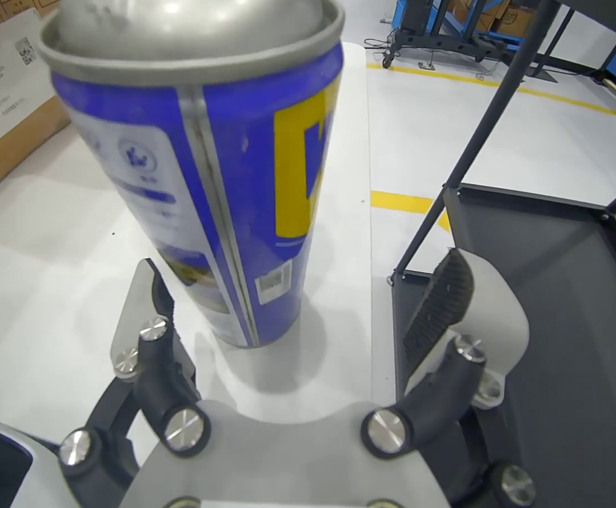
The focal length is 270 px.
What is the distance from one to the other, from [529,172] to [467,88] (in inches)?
38.11

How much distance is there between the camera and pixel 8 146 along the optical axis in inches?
8.65

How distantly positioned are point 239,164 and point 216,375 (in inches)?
5.46

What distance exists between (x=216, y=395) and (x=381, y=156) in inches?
53.96

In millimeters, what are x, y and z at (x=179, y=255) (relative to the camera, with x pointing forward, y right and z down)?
(84, -42, 1)

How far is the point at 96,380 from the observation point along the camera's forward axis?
147mm

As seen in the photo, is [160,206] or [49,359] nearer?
[160,206]

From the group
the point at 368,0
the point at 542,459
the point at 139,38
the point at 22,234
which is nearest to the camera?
the point at 139,38

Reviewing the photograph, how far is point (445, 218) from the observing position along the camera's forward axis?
109.1 cm

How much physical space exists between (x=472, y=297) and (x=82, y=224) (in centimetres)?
26.7

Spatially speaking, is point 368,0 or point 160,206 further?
point 368,0

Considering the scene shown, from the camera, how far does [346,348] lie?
167mm

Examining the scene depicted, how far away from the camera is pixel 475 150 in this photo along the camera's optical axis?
0.483m

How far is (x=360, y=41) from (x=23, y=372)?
3.050 metres

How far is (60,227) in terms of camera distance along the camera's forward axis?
201 millimetres

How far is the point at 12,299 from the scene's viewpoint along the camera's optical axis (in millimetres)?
166

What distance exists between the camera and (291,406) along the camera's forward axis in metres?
0.148

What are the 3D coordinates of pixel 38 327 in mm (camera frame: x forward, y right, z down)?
(159, -176, 49)

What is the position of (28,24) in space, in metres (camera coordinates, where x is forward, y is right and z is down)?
(0.203, -0.261, -0.215)

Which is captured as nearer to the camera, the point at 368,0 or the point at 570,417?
the point at 570,417

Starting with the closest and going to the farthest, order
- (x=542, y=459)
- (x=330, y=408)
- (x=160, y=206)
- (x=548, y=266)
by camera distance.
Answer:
(x=160, y=206)
(x=330, y=408)
(x=542, y=459)
(x=548, y=266)

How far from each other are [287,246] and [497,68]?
10.239 feet

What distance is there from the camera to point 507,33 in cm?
216.4
